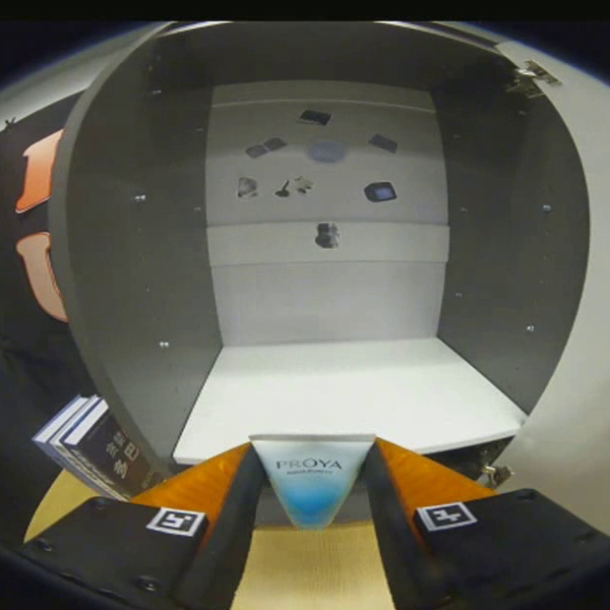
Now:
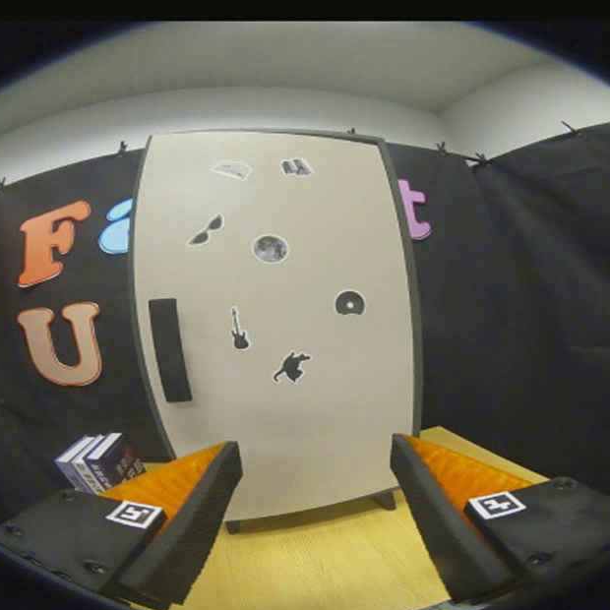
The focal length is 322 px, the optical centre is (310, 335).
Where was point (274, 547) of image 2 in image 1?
[299, 556]
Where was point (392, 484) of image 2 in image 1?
hidden
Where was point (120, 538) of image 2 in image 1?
on the gripper
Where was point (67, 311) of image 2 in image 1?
hidden
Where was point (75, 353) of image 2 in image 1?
hidden
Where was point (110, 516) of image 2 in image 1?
on the gripper
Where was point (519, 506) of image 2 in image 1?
on the gripper
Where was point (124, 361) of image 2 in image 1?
hidden
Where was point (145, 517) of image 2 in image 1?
on the gripper
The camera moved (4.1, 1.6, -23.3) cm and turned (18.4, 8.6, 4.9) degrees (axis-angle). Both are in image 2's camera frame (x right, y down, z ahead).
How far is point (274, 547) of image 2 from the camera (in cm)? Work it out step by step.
In image 1: (299, 556)
Lens distortion: too large to triangulate
Depth by eye ≈ 44.6 cm
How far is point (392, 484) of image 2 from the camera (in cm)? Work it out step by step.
In image 1: hidden, so can't triangulate
Depth by eye ≈ 49.3 cm
